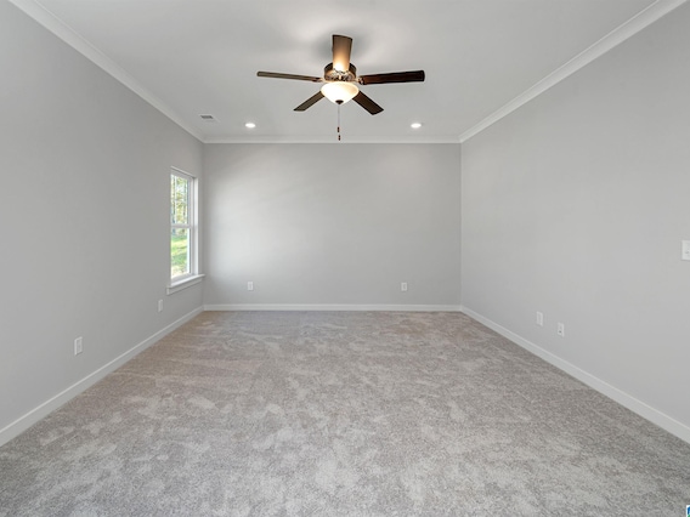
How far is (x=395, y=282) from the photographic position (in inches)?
200

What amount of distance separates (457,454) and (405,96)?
314 cm

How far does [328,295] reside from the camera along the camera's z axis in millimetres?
5040

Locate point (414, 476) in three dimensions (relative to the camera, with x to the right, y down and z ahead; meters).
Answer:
(0.33, 1.04, 1.61)

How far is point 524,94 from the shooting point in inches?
134

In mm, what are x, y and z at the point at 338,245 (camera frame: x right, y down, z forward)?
(-115, -195, 5013)

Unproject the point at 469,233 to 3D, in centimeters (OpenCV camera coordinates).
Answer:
(176, -36, 482)

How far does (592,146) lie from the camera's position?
265cm

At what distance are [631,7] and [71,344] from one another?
4285 mm

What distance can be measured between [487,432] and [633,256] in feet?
5.04

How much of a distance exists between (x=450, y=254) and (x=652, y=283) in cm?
293

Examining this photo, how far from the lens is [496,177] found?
4.09 m

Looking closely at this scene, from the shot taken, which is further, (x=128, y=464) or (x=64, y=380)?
(x=64, y=380)

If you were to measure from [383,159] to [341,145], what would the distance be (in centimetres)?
66

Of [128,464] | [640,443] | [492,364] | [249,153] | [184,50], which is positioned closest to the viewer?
[128,464]

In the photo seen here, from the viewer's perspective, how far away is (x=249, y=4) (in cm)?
199

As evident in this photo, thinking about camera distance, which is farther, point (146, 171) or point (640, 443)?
point (146, 171)

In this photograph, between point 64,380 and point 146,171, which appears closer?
point 64,380

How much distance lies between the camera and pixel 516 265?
368cm

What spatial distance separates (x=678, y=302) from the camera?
6.71 ft

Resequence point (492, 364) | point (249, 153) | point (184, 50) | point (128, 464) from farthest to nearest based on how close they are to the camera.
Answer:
point (249, 153)
point (492, 364)
point (184, 50)
point (128, 464)

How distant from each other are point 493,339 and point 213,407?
9.77ft

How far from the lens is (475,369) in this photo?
115 inches
